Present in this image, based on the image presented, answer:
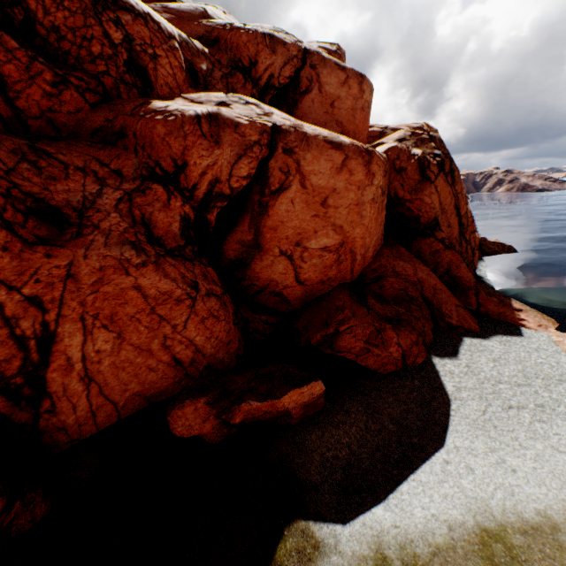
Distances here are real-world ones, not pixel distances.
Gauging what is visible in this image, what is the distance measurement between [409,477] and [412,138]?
27620 mm

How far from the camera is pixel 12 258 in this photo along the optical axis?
31.6ft

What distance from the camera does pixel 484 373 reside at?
14.7 metres

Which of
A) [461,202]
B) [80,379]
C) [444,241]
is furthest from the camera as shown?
[461,202]

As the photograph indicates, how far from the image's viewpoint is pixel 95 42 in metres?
14.5

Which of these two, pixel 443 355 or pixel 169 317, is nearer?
pixel 169 317

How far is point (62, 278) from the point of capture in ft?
34.6

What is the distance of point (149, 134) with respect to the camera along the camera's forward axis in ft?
44.5

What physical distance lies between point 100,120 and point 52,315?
10453mm

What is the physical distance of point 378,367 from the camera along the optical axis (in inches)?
564

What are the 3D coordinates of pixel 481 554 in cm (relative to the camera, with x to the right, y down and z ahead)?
(572, 783, 815)

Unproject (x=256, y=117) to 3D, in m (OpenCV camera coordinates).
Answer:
(-1.55, -9.56, 16.31)

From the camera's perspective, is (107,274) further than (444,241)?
No

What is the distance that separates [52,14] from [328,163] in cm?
1559

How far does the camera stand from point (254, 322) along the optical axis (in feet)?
54.5

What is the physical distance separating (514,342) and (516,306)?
5.52m

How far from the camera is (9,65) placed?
12.8 metres

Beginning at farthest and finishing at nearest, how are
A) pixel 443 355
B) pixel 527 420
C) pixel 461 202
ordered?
pixel 461 202, pixel 443 355, pixel 527 420

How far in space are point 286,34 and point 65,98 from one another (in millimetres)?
21971

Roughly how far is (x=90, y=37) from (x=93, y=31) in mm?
342

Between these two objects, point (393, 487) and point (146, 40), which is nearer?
point (393, 487)

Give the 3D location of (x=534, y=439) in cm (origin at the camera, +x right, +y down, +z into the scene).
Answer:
(1025, 639, 1152)

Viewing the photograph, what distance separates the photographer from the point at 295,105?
26641 mm
